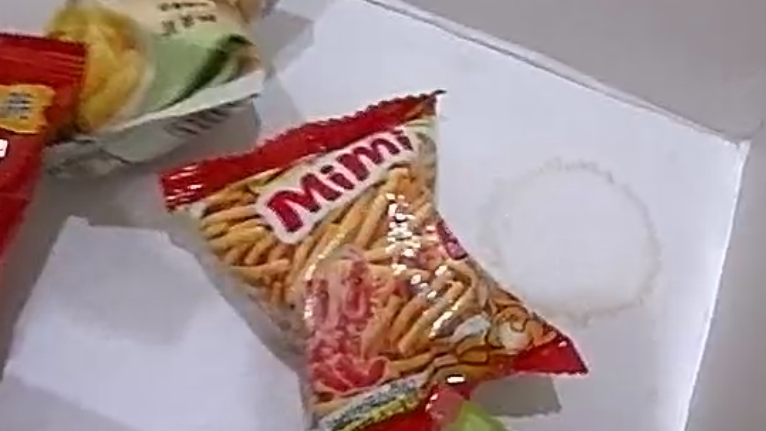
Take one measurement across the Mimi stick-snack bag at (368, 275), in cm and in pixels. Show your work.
Physical size ~ 8.9 cm
Endpoints: (296, 130), (444, 425)
Apparent size = sqrt((444 - 296)**2 + (425 - 130)**2) = 330 px
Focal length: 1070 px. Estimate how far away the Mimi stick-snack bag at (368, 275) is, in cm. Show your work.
Distance = focal length * physical size / apparent size = 1070 * 8.9 / 330 = 28.9 cm
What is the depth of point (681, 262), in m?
0.338
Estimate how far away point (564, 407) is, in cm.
30.9
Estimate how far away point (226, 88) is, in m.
0.259
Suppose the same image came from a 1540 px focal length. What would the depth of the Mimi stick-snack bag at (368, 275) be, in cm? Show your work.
Distance = focal length * physical size / apparent size = 1540 * 8.9 / 330 = 41.5 cm
